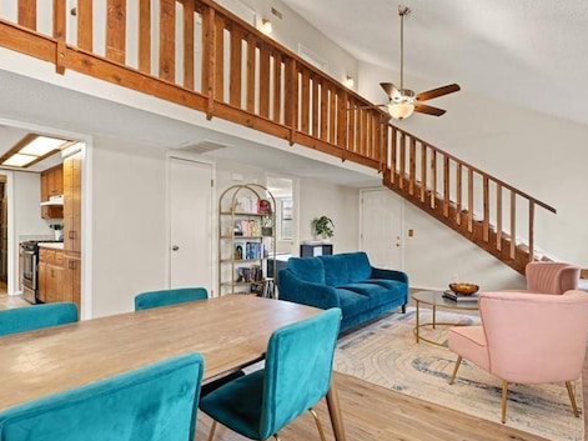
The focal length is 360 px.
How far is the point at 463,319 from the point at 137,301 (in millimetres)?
4119

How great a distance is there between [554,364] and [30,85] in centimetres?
390

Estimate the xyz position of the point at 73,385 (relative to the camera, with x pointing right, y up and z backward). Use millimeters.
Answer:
(-662, -496, -1061)

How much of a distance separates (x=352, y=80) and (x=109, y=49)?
19.9 feet

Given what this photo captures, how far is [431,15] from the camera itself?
13.5 ft

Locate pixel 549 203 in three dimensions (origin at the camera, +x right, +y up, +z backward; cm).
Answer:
(428, 28, -598)

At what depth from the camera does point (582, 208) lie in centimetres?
572

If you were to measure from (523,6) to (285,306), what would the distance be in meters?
3.12

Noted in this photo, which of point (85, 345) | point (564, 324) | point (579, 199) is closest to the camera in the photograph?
point (85, 345)

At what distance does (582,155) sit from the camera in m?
5.76

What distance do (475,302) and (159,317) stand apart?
297 centimetres

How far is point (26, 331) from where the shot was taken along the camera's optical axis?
160 cm

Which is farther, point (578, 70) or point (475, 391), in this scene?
point (578, 70)

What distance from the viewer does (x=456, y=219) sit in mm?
5862

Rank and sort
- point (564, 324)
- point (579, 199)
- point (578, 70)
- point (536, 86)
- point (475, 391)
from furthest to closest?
point (579, 199) > point (536, 86) > point (578, 70) > point (475, 391) > point (564, 324)

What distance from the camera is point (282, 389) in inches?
52.3

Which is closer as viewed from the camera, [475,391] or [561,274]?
[475,391]

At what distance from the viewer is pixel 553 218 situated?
5.93 meters

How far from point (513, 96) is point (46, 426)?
266 inches

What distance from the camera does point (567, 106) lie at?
201 inches

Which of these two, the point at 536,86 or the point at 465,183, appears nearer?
the point at 536,86

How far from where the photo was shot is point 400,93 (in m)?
4.06

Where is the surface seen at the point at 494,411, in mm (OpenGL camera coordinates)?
(1350, -1285, -2343)
